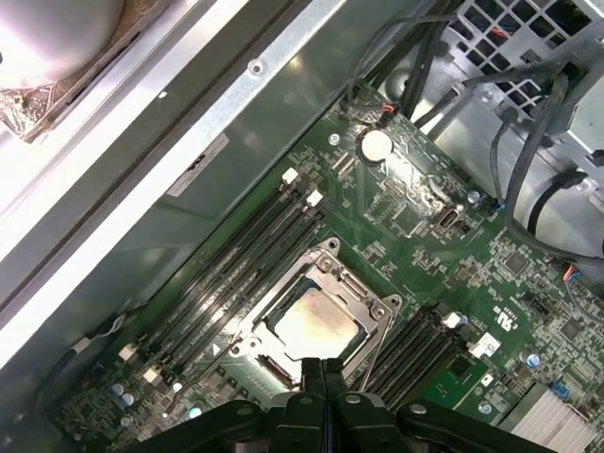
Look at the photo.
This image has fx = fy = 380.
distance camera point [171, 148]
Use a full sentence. Point [171, 148] is at a depth of 98 millimeters.
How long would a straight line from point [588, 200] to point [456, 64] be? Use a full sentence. The 3D distance between point [588, 200] and point [456, 64] comes to 137 millimeters.
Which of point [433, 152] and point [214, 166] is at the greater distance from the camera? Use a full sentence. Between point [433, 152] and point [214, 166], the object deeper in the scene is point [433, 152].
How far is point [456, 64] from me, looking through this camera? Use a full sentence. The camera sees point [456, 64] at a depth of 269 millimeters.
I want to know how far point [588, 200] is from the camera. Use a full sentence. The z-distance from the camera to point [588, 200] is 267 millimeters.
